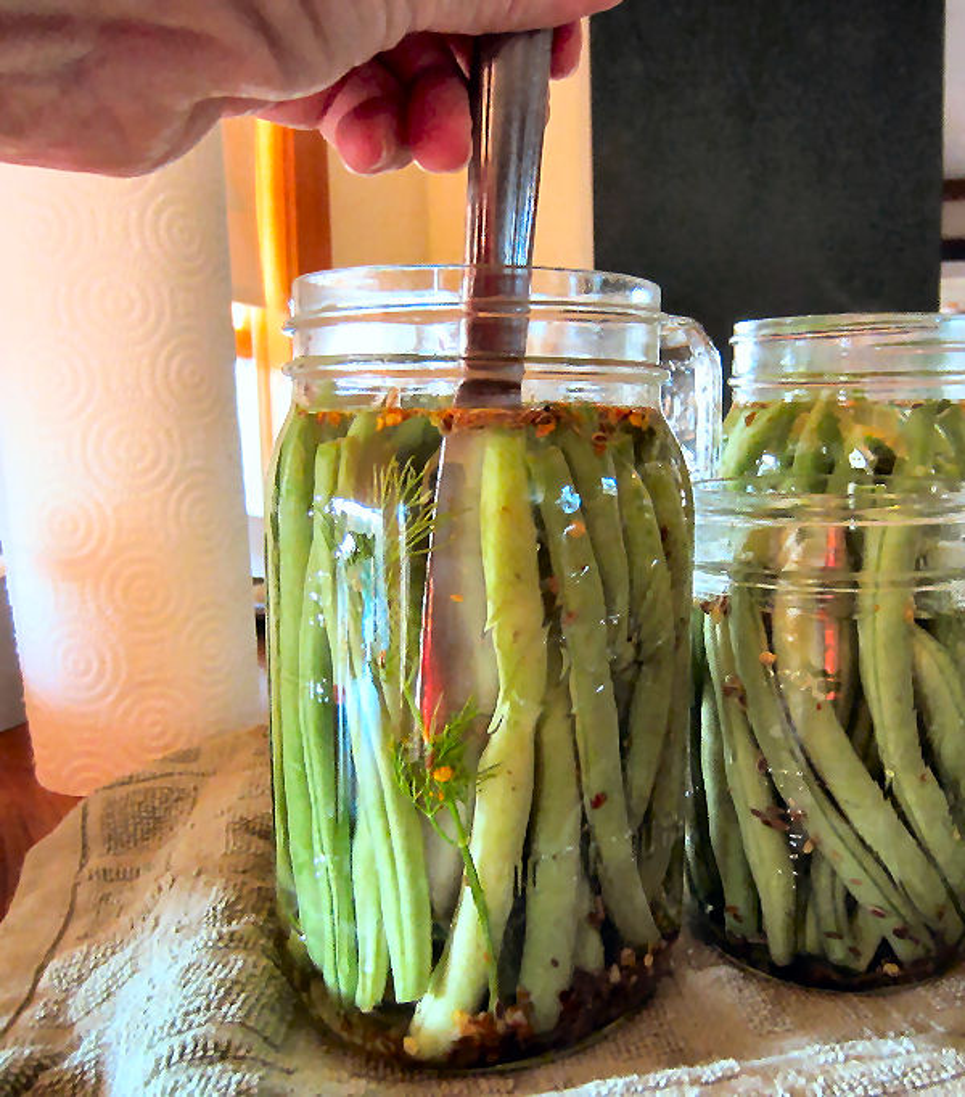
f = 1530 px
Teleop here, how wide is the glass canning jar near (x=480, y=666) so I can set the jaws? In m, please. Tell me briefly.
About 0.09 meters across.
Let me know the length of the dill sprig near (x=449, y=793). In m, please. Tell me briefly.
0.07 meters, roughly.
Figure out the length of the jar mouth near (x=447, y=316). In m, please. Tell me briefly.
It measures roughly 0.09 meters.
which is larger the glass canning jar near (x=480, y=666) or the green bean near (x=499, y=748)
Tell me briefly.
The glass canning jar comes out bigger.
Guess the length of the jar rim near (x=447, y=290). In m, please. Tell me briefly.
About 0.08 meters, I think.
